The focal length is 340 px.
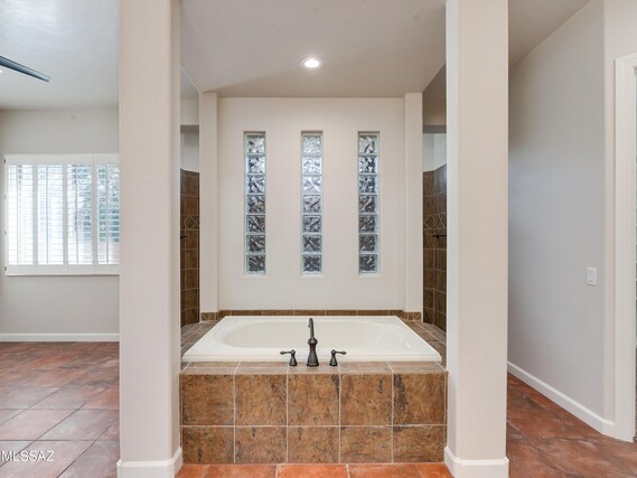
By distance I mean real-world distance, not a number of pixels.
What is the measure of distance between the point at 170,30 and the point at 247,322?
2.15 metres

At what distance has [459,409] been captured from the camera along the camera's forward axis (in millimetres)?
1784

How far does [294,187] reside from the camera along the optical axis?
3298mm

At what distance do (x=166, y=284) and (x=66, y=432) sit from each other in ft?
4.44

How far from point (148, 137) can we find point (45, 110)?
3389 mm

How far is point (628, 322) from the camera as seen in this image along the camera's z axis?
81.6 inches

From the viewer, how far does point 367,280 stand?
3328mm

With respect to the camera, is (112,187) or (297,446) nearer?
(297,446)

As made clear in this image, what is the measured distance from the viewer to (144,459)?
174 centimetres

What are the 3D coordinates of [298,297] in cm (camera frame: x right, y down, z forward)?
(-20, 56, 331)

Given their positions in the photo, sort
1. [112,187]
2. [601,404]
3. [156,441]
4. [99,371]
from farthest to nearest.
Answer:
[112,187] → [99,371] → [601,404] → [156,441]

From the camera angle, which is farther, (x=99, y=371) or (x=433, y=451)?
(x=99, y=371)

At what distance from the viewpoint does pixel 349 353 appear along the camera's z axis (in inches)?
83.4

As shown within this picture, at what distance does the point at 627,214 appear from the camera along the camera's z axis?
6.81 ft

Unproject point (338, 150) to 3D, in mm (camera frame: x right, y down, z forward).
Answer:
(192, -851, 3319)

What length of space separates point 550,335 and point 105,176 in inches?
183

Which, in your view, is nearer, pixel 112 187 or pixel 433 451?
pixel 433 451

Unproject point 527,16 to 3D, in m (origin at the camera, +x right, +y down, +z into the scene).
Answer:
(1.38, -1.47, 2.30)

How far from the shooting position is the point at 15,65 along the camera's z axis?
2.21 metres

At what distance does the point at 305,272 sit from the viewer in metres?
3.36

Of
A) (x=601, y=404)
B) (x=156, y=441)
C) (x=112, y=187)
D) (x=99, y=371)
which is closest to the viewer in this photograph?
(x=156, y=441)

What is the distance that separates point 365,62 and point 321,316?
7.21ft

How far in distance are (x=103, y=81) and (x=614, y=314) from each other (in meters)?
4.48
